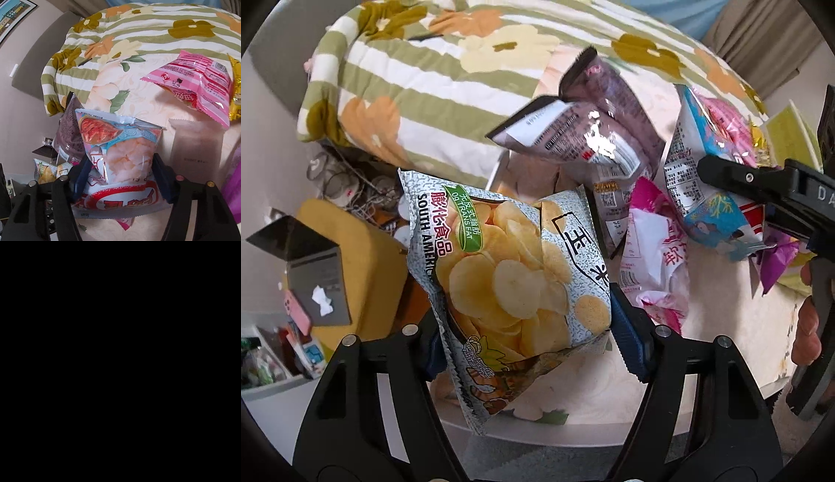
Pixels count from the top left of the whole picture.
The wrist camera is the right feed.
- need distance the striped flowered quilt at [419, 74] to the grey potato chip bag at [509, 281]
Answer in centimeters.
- 56.7 cm.
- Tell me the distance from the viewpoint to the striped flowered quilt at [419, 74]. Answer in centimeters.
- 40.1 cm.
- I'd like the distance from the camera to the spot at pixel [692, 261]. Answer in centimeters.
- 18.2 cm.
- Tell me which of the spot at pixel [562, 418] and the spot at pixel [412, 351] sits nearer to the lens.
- The spot at pixel [412, 351].
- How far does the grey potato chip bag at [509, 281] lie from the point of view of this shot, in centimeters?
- 8.5 cm.
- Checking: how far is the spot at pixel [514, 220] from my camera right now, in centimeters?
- 9.9 cm.
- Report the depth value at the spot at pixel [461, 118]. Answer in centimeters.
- 41.3 cm.
